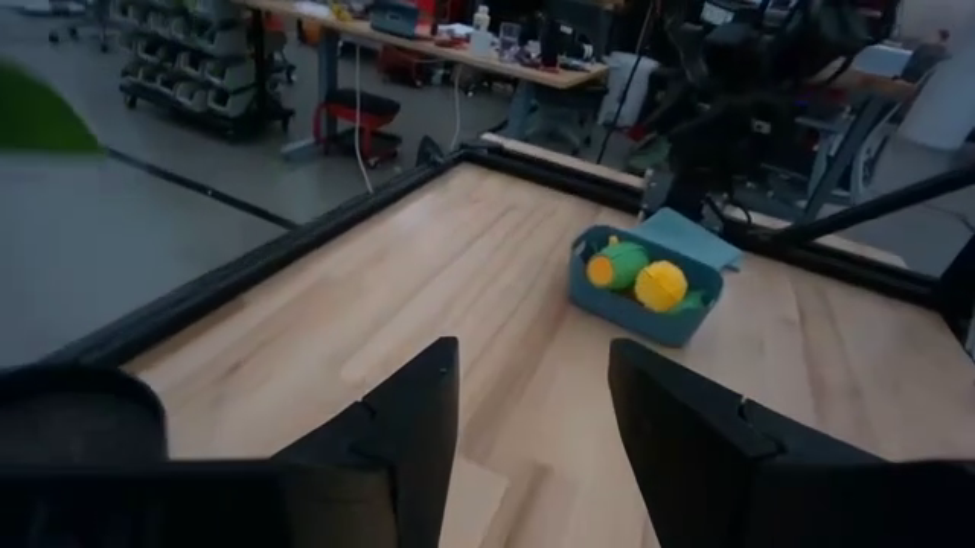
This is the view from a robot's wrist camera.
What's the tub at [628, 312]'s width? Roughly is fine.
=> roughly 15 cm
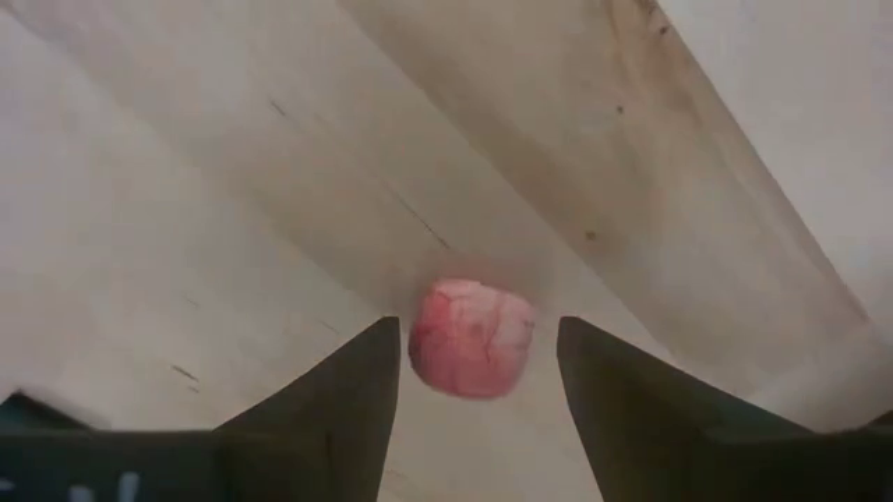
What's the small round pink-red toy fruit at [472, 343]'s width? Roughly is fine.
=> roughly 3 cm
